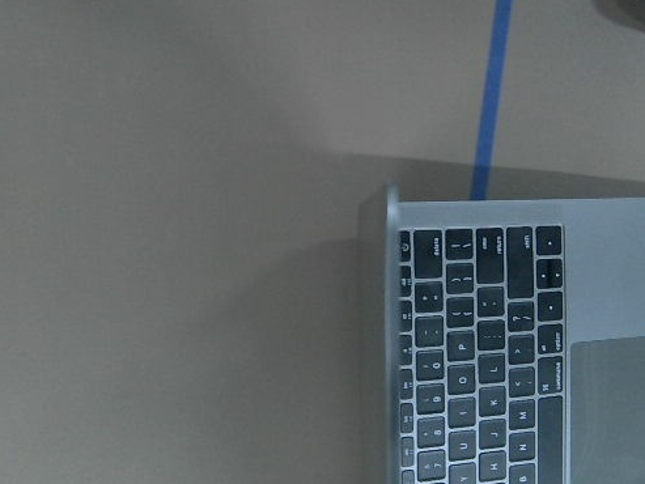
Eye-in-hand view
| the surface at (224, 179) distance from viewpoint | 35.4 centimeters |
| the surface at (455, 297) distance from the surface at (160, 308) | 16.7 centimeters |
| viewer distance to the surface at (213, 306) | 35.3 centimeters |
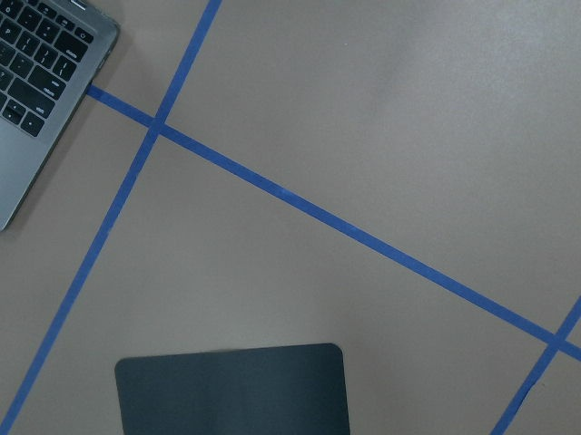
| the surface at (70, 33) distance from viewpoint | 35.3 centimeters |
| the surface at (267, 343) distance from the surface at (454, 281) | 17.2 centimeters |
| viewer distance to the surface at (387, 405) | 37.4 centimeters |
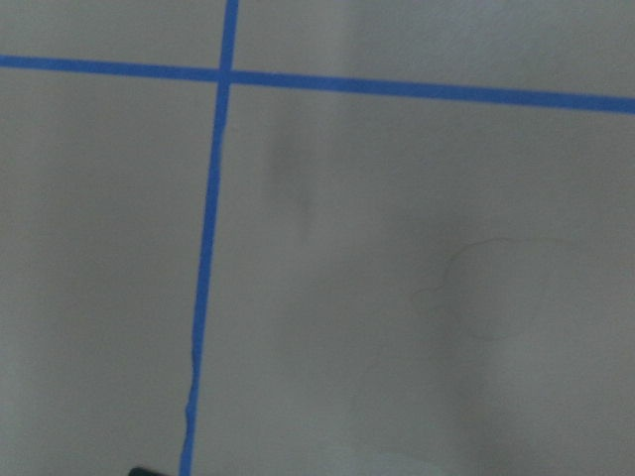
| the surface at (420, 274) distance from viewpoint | 31.3 centimeters |
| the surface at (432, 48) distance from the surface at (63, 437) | 42.2 centimeters |
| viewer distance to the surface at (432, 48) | 30.3 centimeters |
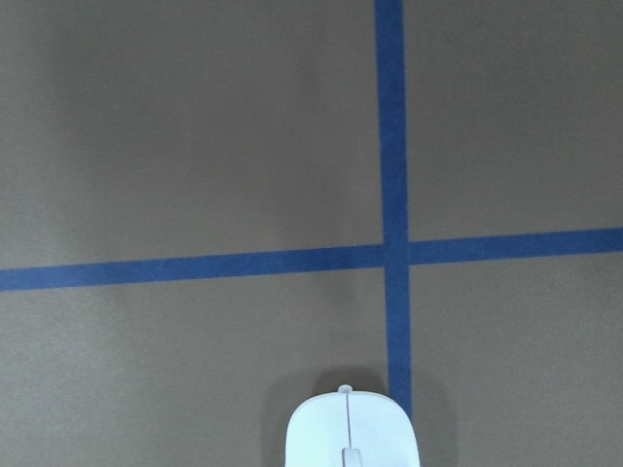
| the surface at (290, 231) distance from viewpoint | 18.3 centimeters |
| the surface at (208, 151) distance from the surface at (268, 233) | 4.0 centimeters |
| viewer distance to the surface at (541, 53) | 16.1 centimeters |
